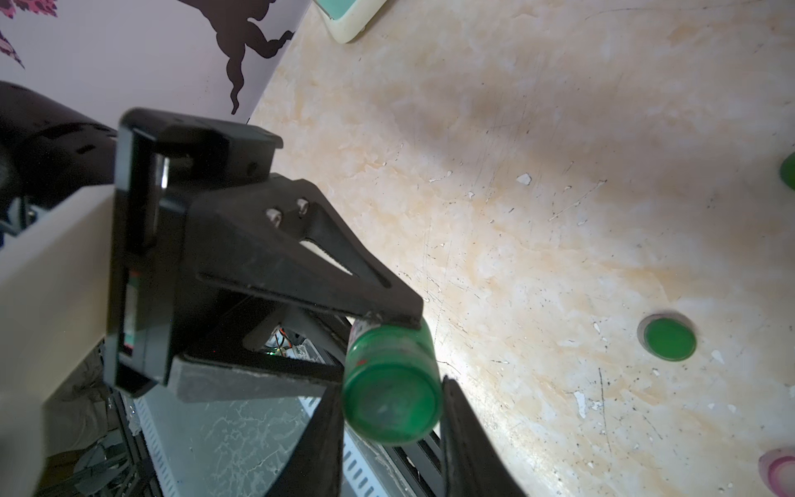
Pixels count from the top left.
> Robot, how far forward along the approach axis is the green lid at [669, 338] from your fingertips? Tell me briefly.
About 10.6 centimetres along the axis.
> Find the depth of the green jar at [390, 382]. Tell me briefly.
Close to 8.6 centimetres.
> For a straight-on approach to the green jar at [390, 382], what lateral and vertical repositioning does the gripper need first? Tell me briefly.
0.0 centimetres to the right and 1.3 centimetres up.
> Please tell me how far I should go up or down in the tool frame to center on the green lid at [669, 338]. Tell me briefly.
The gripper should go 7.9 centimetres down.
